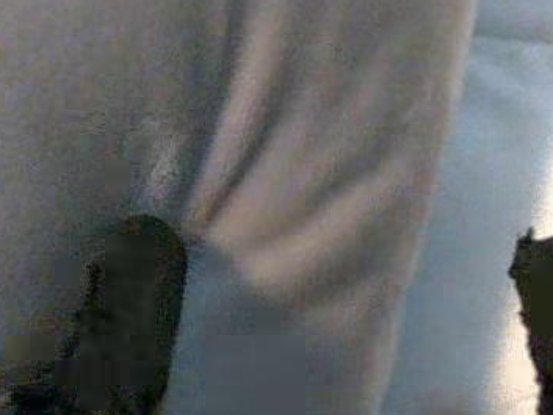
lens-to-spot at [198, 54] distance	101 mm
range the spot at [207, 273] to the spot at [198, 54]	36 mm
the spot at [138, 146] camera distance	102 mm
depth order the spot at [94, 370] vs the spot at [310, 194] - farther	the spot at [310, 194]
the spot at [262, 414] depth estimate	107 mm
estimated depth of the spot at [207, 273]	108 mm
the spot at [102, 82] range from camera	96 mm
